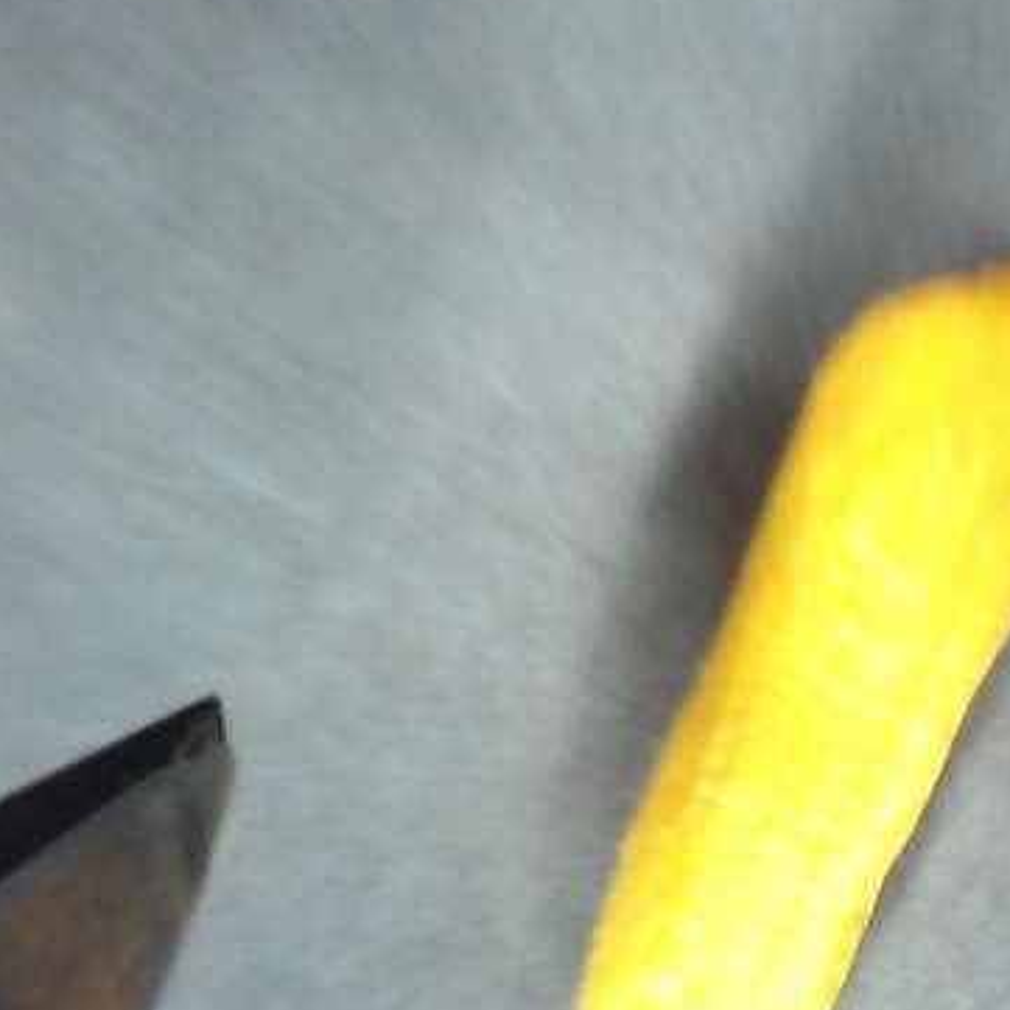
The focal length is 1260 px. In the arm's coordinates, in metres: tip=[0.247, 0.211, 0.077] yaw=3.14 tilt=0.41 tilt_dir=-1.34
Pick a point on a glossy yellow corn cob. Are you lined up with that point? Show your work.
Glossy yellow corn cob: at (871, 695)
Going straight down, the gripper lands at: (699, 702)
Error right in the picture ≈ 0.021 m
Error up in the picture ≈ 0.003 m
Picture right, in the arm's axes = (cos(yaw), sin(yaw)) = (cos(3.14), sin(3.14)) = (-1.000, 0.002)
Picture up, in the arm's axes = (-sin(yaw), cos(yaw)) = (-0.002, -1.000)
Move = error right × picture right + error up × picture up = 0.021 × (-1.000, 0.002) + 0.003 × (-0.002, -1.000) = (-0.021, -0.003) m
Target = tip + move = (0.247, 0.211) + (-0.021, -0.003) = (0.226, 0.208) m
Length of the move = √((-0.021)² + (-0.003)²) = 0.021 m
Lined up (within 0.02 m)? 0.021 ≥ 0.02, so no
